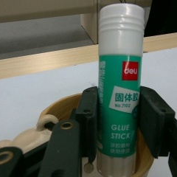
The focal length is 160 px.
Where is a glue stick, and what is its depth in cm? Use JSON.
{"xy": [119, 85], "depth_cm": 7.3}
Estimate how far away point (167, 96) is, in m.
0.230
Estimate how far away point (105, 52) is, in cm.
7.3
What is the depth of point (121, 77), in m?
0.072
